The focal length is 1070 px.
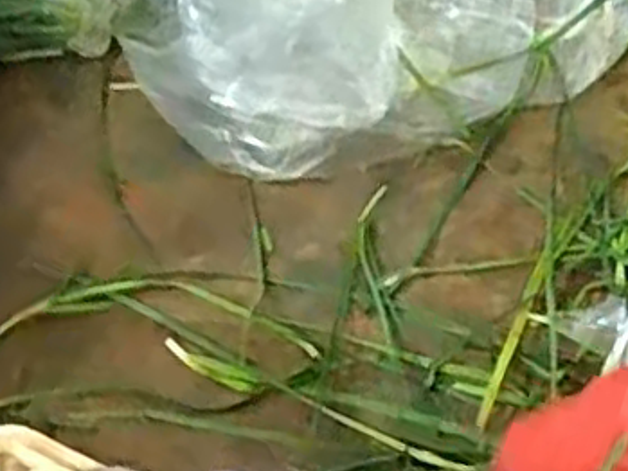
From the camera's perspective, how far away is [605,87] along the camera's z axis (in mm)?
1013

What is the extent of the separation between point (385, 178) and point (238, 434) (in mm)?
277

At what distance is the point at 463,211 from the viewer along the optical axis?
3.066ft

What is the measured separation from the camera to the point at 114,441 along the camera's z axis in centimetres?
81.1

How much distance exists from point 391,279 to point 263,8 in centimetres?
27.1

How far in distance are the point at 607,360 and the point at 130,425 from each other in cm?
36.1

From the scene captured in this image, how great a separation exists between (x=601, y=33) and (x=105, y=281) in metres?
0.521

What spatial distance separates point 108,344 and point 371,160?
28.0 centimetres

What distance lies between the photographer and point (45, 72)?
3.393 feet

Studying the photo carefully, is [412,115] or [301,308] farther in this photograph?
[412,115]

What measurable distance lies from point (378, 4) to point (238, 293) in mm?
315

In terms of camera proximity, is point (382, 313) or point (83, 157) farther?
point (83, 157)

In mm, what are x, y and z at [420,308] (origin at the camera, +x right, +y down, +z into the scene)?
(87, 60, 869)

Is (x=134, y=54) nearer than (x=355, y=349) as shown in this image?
No

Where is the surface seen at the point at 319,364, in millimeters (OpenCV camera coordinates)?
(5, 101, 836)

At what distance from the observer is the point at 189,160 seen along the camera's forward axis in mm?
1001

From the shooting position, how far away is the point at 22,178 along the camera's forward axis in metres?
0.975

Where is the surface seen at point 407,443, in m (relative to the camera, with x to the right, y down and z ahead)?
(0.069, 0.153, 0.781)

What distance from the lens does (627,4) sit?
39.33 inches

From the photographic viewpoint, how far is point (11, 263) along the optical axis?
92.5 centimetres

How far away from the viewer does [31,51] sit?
1035 millimetres
